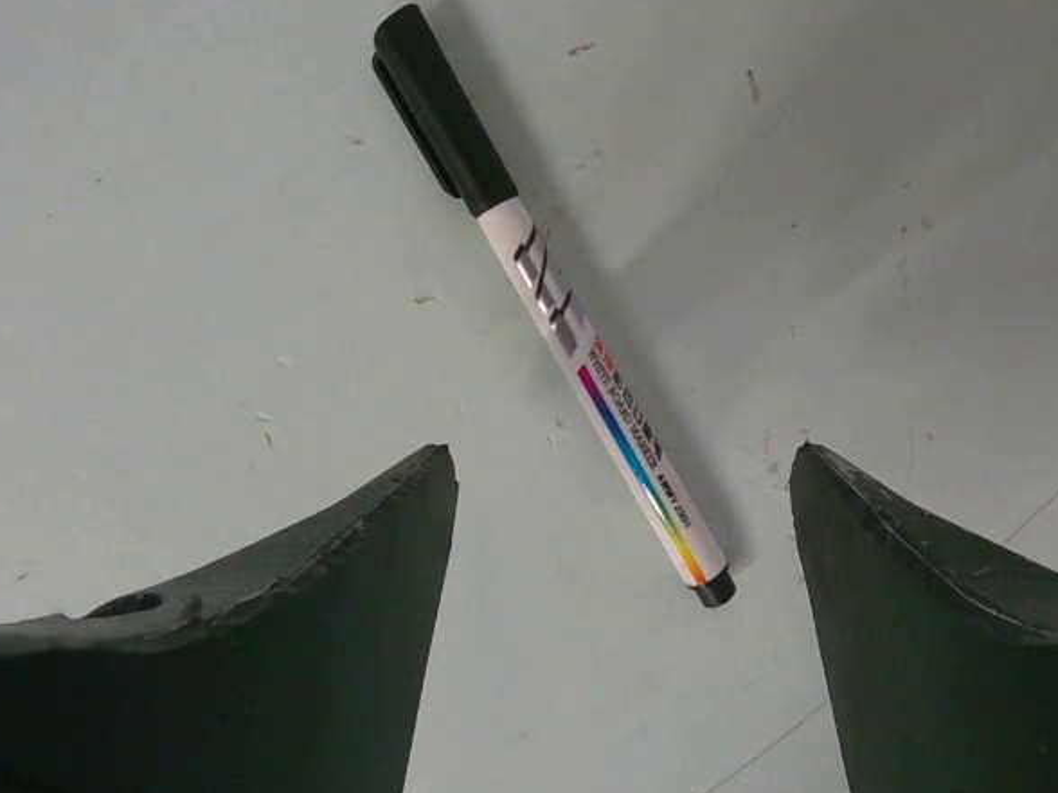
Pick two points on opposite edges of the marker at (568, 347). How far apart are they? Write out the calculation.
True size ≈ 14.3 cm
Opposite edges: (387, 21), (712, 607)
Size in the image = √((712 − 387)² + (607 − 21)²) = 670 px
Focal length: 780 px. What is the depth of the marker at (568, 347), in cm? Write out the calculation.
Distance from the camera = focal length × true size ÷ size in the image = 780 × 14.3 ÷ 670 = 16.6 cm
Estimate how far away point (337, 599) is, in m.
0.088
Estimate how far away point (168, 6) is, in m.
0.156
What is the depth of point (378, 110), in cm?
16.2
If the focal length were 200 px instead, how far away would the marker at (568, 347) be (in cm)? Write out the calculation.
Distance from the camera = focal length × true size ÷ size in the image = 200 × 14.3 ÷ 670 = 4.3 cm
